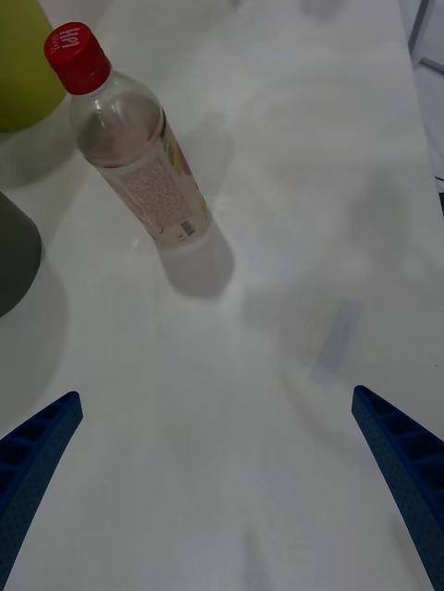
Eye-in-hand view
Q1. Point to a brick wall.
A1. I can't find the brick wall in this picture.

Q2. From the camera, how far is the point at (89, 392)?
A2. About 35.9 centimetres

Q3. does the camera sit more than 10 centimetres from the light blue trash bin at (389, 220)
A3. The camera can't see the light blue trash bin from here.

